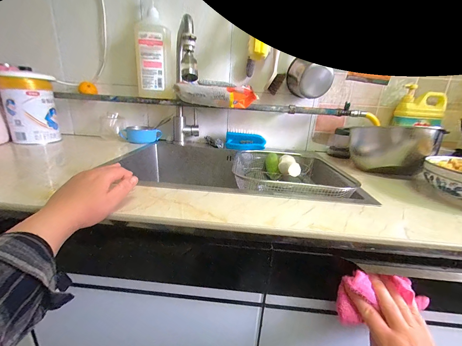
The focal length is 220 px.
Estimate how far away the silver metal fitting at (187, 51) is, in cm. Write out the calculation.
Endpoints: (187, 13), (187, 82)
Real size ≈ 17.6 cm
Size in pixels = 82 − 13 = 69 px
Distance = focal length × real size / size in pixels = 220 × 17.6 / 69 = 56.1 cm
